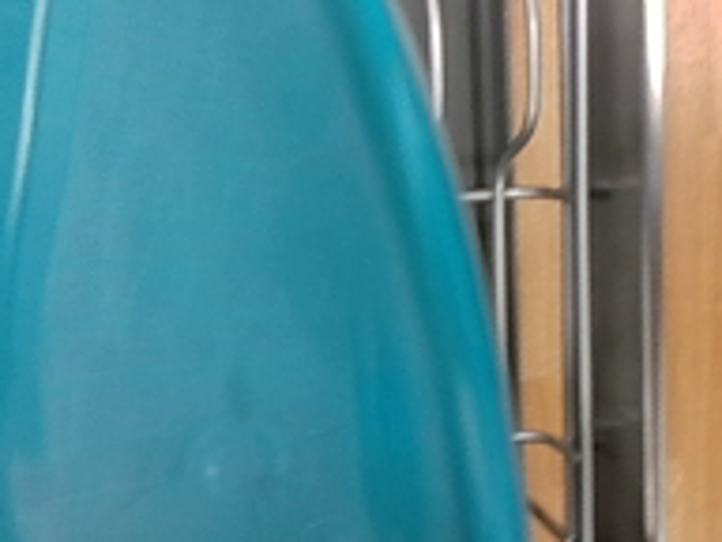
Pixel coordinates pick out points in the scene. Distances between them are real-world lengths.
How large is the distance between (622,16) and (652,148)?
4.0 cm

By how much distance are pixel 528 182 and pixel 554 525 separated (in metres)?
0.122

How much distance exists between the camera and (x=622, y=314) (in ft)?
1.113

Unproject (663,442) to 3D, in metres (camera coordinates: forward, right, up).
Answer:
(0.338, 0.090, -0.051)

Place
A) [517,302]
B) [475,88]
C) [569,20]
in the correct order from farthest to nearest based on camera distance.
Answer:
[517,302]
[475,88]
[569,20]

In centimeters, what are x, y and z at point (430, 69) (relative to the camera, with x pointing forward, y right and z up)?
(36.3, 2.2, 6.4)

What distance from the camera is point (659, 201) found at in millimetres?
322

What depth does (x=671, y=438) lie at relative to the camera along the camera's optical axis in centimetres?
46.7

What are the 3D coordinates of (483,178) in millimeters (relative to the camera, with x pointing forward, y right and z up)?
(387, 41, 31)

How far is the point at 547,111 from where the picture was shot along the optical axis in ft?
1.335

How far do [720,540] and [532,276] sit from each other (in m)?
0.148

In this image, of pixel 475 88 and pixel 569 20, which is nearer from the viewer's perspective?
pixel 569 20

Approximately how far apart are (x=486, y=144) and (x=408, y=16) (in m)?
0.053

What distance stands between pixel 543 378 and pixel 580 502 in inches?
3.03

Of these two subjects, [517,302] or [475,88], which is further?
[517,302]

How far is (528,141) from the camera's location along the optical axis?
383 millimetres

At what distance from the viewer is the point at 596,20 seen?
334 mm

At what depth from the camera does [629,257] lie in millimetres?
333

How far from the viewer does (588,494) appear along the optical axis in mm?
366

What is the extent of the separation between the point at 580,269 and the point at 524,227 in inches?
3.15

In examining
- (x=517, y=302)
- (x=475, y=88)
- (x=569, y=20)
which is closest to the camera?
(x=569, y=20)

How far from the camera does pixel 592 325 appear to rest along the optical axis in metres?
0.351
